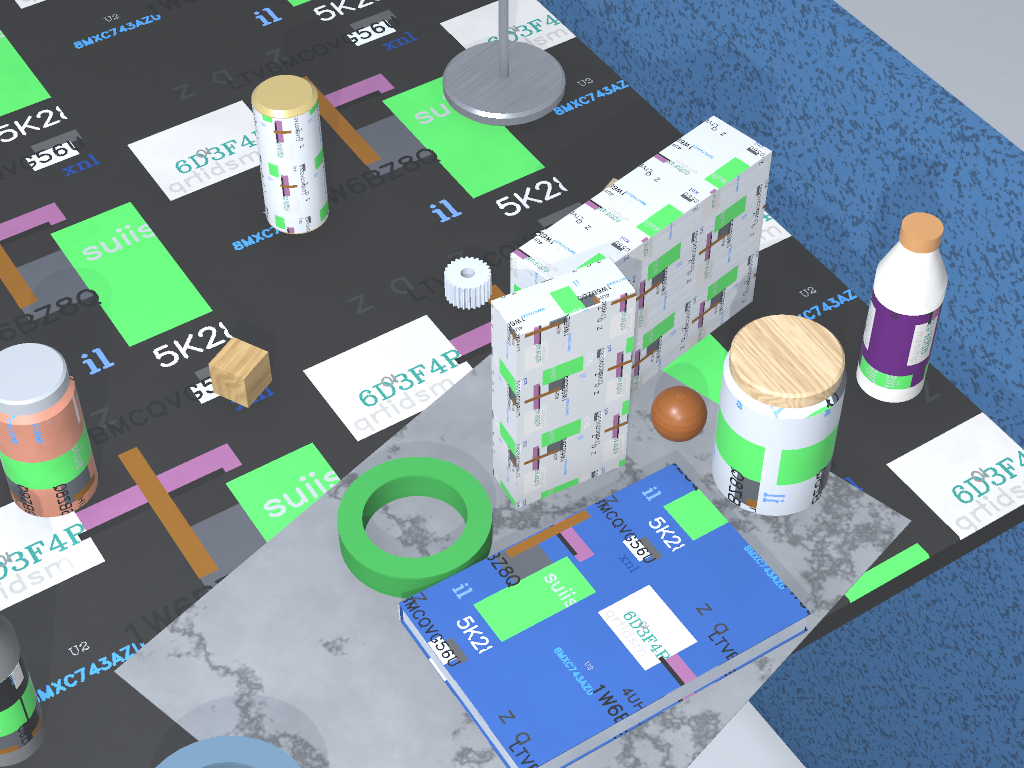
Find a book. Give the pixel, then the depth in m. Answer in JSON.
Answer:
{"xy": [602, 621], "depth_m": 1.317}

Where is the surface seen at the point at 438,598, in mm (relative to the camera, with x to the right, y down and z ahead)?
(-51, 149, 1330)

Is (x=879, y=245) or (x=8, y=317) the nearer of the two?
(x=8, y=317)

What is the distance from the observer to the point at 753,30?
1730 mm

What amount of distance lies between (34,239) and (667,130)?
0.559m

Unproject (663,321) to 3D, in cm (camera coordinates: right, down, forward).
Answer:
(11.6, -4.8, 146.0)

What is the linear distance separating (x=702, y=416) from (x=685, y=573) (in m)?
0.141

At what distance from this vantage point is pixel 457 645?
4.277ft

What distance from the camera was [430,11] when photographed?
1.819 metres

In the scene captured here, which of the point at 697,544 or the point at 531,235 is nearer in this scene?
the point at 697,544

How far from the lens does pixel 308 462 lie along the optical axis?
1.442 m

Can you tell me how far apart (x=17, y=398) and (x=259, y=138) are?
1.111ft

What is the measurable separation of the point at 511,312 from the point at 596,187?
0.391 metres

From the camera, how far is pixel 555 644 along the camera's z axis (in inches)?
51.34

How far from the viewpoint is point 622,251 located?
136.2 cm

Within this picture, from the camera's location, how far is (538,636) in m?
1.309

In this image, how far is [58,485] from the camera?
1.376 m

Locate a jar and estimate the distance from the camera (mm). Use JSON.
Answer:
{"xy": [43, 433], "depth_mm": 1334}

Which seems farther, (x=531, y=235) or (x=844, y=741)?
(x=844, y=741)
